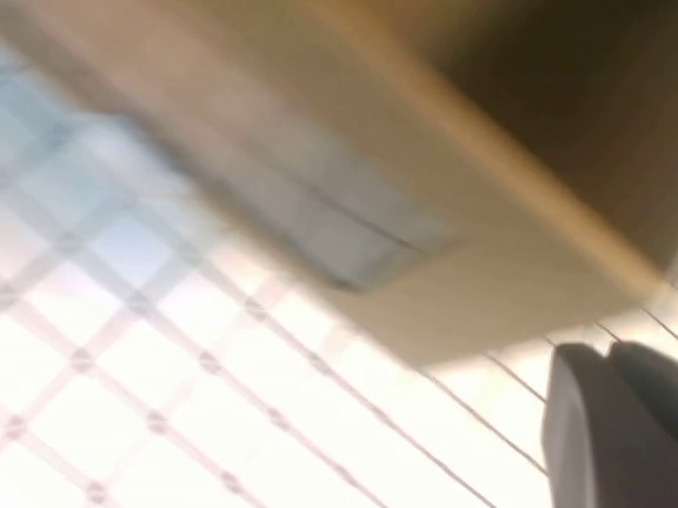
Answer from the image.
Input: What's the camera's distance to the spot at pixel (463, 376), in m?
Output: Approximately 0.441 meters.
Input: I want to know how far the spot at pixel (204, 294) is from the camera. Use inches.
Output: It's 15.5 inches away.
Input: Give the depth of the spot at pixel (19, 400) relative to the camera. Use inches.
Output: Estimated at 13.2 inches.
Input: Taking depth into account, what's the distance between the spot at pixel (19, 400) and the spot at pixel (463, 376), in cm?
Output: 25.1 centimeters
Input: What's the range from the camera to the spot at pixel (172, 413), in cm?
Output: Around 36.1 centimeters.
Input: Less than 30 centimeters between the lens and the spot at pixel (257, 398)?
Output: No
